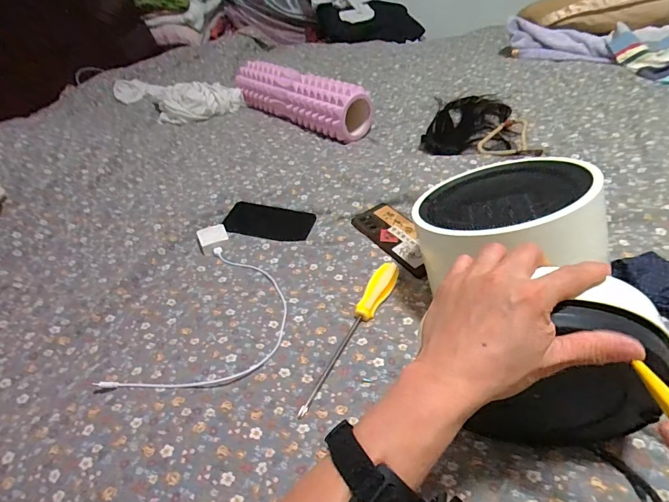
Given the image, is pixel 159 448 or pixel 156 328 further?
pixel 156 328

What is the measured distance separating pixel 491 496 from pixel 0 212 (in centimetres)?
85.8

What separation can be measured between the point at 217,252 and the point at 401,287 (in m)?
0.303

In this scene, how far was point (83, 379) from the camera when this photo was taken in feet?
1.560

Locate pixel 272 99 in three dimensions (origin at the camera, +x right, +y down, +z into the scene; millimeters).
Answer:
(-166, -402, 1040)

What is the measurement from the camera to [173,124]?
106.7 centimetres

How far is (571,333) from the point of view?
0.262m

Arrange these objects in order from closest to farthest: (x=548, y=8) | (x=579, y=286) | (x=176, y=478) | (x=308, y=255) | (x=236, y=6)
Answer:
(x=579, y=286), (x=176, y=478), (x=308, y=255), (x=548, y=8), (x=236, y=6)

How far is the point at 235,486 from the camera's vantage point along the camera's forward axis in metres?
0.366

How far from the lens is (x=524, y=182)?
47.9 cm

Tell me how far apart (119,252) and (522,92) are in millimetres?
948

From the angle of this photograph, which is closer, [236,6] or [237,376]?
[237,376]

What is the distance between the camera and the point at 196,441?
0.388 m

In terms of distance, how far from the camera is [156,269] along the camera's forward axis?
0.623 meters

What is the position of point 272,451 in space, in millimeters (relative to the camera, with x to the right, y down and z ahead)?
(-61, 195, 381)

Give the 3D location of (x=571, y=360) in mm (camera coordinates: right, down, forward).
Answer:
(154, 71, 254)

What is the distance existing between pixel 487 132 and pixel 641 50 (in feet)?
1.700

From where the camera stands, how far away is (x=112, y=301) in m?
0.562

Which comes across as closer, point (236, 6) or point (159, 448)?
point (159, 448)

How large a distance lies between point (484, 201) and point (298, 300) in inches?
10.74

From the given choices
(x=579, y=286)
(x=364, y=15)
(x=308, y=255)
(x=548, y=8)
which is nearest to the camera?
(x=579, y=286)

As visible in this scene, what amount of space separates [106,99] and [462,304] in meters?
1.250

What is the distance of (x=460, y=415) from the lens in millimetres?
248
